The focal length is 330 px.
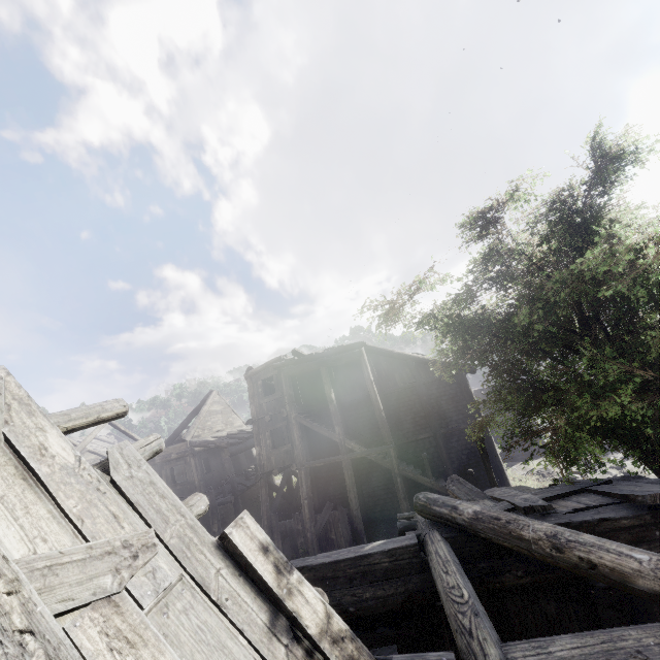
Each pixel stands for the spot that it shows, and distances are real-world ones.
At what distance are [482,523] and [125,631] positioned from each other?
449cm

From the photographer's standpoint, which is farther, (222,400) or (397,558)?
(222,400)

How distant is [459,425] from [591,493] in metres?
12.6

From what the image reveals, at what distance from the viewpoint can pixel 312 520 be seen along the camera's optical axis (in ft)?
53.3

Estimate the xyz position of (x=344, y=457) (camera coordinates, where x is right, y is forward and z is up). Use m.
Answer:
(0.76, 16.72, -6.45)

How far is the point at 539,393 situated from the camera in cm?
1105

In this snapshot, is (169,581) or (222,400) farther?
(222,400)

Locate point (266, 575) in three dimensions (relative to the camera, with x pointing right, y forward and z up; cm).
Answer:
(-56, 291, -217)

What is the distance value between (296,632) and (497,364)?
10.9 meters

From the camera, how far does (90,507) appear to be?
8.36 feet

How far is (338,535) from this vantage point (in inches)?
627

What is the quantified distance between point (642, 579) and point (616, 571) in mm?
221

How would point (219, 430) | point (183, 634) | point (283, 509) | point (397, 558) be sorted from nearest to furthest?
1. point (183, 634)
2. point (397, 558)
3. point (283, 509)
4. point (219, 430)

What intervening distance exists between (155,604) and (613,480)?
28.2 ft

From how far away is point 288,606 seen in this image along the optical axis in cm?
282

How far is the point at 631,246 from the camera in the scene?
5.32 meters

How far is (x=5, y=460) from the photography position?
2480 mm

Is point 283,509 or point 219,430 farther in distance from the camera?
point 219,430

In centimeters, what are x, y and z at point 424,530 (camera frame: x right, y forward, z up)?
(163, 570, -346)

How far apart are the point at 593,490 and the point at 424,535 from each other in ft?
10.8

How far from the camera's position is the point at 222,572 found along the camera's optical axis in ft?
9.08

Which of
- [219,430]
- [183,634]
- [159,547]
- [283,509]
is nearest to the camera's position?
[183,634]

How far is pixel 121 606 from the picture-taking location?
2.18 metres
